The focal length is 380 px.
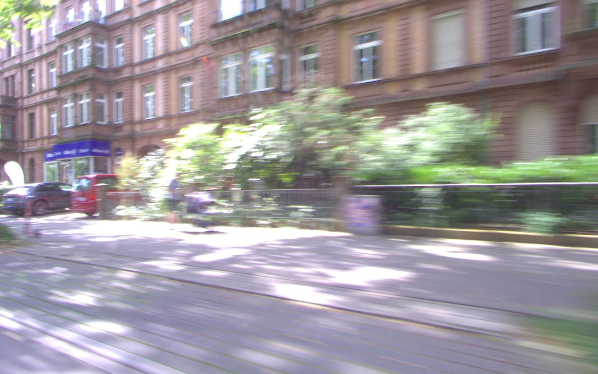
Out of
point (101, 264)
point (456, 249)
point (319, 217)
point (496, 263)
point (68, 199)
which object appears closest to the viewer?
point (496, 263)

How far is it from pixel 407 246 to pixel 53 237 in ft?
32.4

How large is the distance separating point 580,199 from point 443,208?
2740 mm

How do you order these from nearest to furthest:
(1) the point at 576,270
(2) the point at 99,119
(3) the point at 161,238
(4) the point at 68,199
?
(1) the point at 576,270, (3) the point at 161,238, (4) the point at 68,199, (2) the point at 99,119

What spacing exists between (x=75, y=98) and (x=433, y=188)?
2654cm

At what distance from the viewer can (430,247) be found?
8.00m

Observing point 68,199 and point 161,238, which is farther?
point 68,199

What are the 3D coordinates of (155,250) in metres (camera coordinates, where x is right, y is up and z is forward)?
(-3.24, -1.37, 8.45)

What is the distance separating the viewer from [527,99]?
43.0 ft

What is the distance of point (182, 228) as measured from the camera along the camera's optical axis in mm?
12274

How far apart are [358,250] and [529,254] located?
10.7 ft

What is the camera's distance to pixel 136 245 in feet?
30.1

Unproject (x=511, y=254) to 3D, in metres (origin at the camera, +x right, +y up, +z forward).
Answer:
(4.13, -1.25, 7.29)

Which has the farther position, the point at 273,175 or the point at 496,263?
the point at 273,175

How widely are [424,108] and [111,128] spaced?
70.6ft

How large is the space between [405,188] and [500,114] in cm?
603

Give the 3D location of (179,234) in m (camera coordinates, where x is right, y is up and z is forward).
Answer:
(-3.53, -1.35, 11.09)

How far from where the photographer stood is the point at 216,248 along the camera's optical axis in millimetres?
8614

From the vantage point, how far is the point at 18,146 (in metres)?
34.0

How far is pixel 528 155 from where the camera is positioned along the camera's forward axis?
13.3 metres

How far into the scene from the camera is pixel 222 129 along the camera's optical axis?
19613mm

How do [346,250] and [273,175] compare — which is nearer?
[346,250]

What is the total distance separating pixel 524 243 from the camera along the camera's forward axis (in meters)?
8.07
